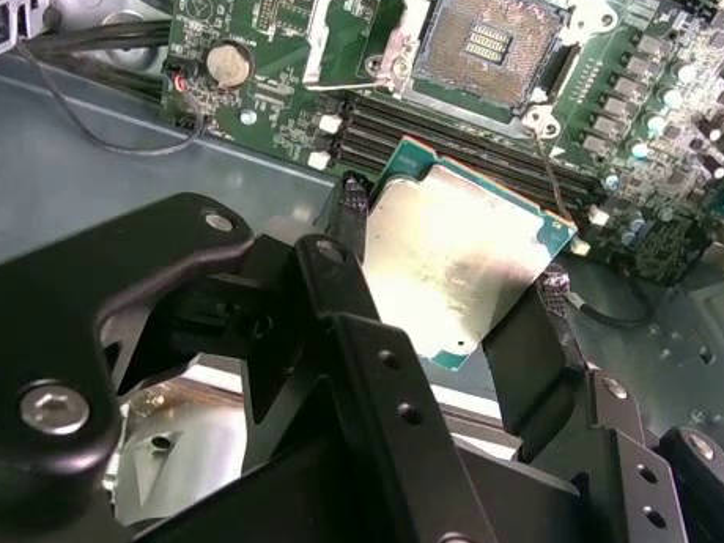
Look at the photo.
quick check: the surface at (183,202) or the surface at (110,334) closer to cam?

Of the surface at (183,202) and the surface at (110,334), the camera is closer to the surface at (110,334).

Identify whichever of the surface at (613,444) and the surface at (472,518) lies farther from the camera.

As for the surface at (613,444) and the surface at (472,518), the farther away is the surface at (613,444).

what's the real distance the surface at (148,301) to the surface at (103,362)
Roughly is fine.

The segment joining the surface at (148,301) and the surface at (103,362) has a length of 2 cm.

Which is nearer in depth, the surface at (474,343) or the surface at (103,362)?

Checking the surface at (474,343) against the surface at (103,362), the one with less depth is the surface at (103,362).

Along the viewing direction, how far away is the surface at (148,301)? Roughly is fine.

From the viewpoint of this photo, the surface at (148,301) is 9 cm away.

